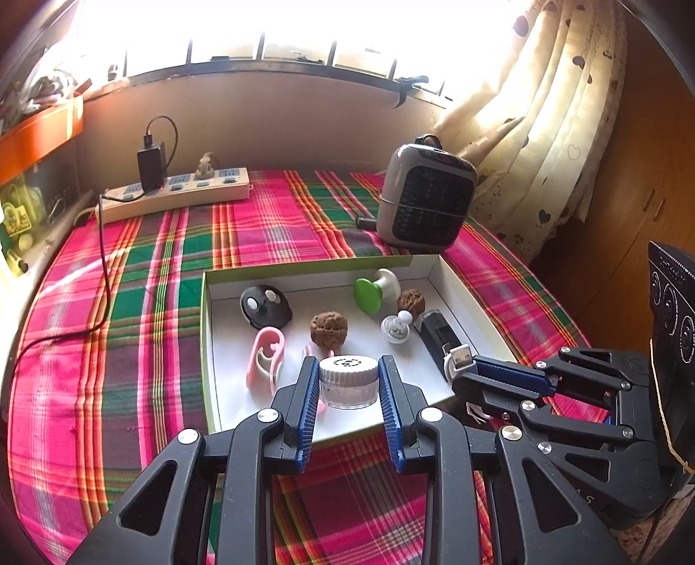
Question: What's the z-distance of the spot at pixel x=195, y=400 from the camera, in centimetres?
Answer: 15.7

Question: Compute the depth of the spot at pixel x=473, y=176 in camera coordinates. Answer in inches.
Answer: 10.9

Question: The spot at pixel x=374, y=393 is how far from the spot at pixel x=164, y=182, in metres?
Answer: 0.408

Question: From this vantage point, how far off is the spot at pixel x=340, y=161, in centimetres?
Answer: 52.6

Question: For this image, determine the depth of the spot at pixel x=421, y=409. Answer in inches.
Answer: 3.1

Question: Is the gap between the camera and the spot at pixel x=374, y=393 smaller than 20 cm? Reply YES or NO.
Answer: YES

